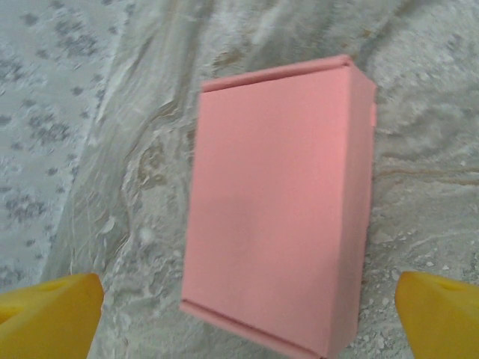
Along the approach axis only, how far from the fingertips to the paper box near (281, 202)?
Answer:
Close to 6.5 cm.
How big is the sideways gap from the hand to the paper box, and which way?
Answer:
Roughly 1.8 cm to the right for the paper box.
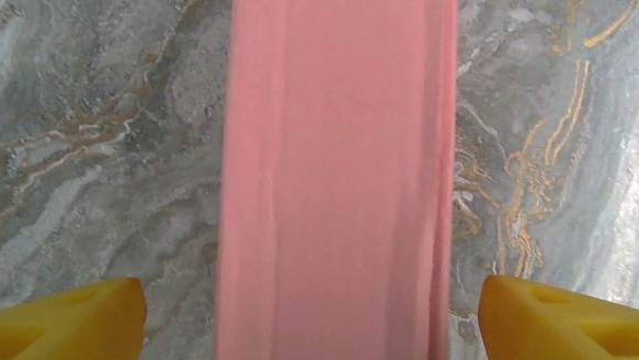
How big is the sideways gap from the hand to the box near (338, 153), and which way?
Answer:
Roughly 0.5 cm to the right for the box.
